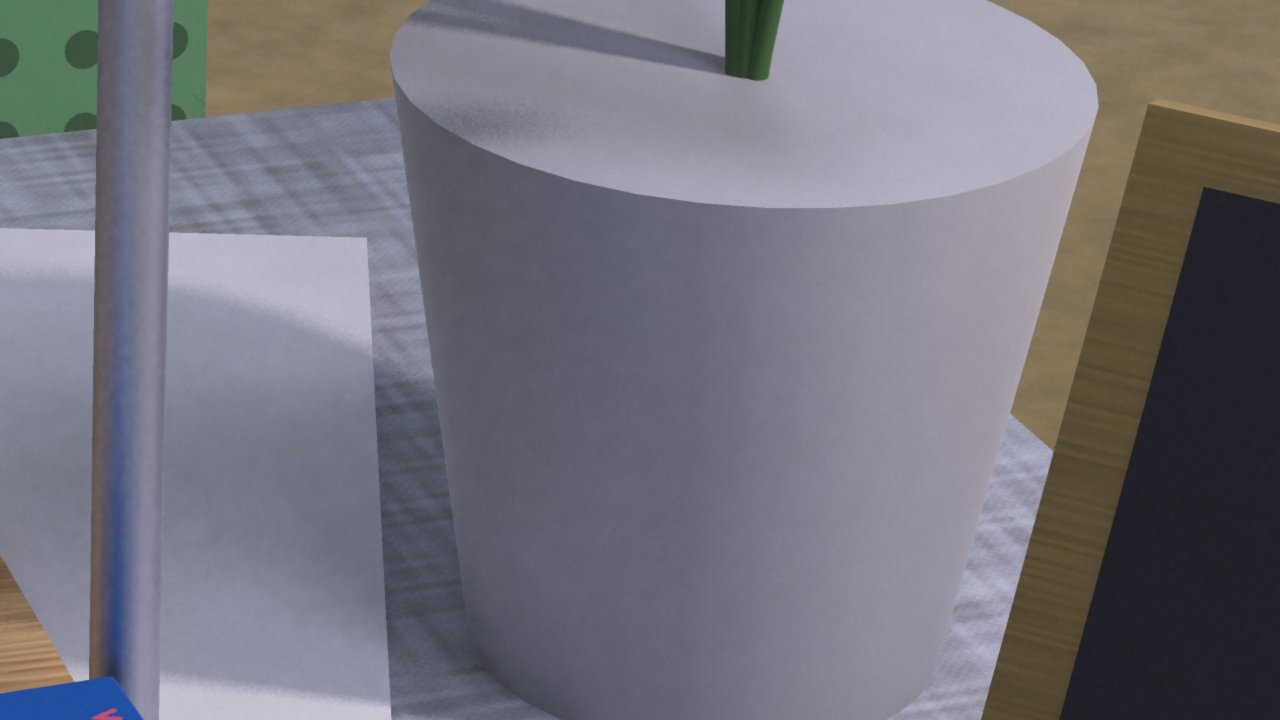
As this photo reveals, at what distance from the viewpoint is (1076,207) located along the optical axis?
3.231 metres

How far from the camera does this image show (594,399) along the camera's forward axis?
765 millimetres

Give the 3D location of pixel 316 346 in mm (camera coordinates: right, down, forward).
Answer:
(-62, -3, 928)

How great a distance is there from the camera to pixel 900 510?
78.2 cm

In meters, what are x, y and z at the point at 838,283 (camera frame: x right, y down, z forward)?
(0.030, -0.012, 0.749)

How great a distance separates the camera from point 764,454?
2.510 feet

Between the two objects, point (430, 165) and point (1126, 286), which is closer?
point (1126, 286)

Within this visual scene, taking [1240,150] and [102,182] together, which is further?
[102,182]

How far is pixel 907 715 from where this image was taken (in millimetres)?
812

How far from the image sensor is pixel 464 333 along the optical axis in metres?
0.780

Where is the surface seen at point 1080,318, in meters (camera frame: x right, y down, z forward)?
(0.277, -0.026, 3.065)

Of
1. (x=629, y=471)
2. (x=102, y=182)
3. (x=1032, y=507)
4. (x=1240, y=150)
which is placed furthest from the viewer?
(x=1032, y=507)

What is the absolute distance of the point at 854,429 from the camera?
76.6cm

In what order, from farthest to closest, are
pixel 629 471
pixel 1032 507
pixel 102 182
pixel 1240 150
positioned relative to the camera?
pixel 1032 507 > pixel 629 471 > pixel 102 182 > pixel 1240 150

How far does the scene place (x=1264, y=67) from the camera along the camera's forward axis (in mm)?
3491

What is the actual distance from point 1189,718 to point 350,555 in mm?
325

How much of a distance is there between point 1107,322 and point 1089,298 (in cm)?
255.0

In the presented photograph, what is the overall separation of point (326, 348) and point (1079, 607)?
1.290ft

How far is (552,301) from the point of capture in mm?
759

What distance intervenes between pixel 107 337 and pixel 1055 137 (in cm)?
15.5

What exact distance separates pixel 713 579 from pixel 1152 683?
9.31 inches

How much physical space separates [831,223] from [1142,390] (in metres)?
0.193
